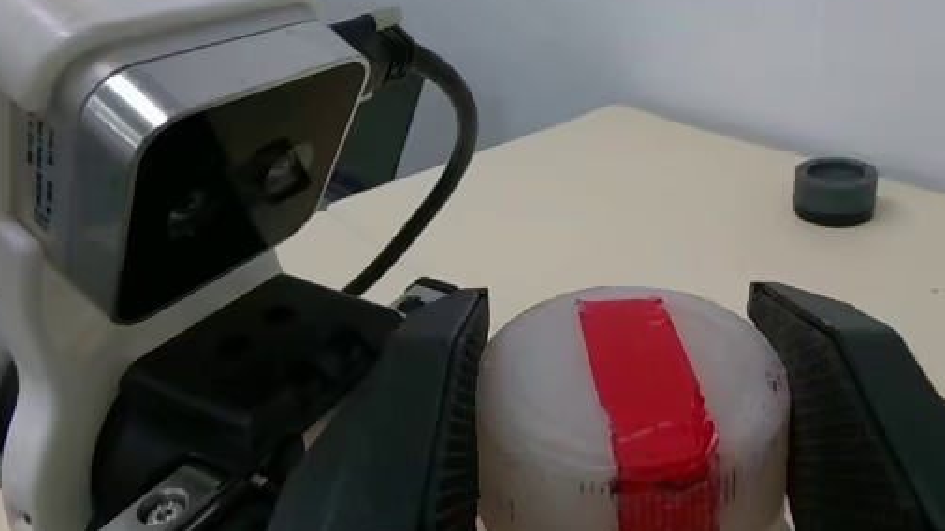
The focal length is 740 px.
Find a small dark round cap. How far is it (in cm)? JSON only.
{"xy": [837, 186], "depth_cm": 57.8}
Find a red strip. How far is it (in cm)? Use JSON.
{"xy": [650, 391], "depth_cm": 7.9}
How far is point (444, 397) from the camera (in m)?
0.071
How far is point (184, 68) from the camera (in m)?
0.098
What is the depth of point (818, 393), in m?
0.078
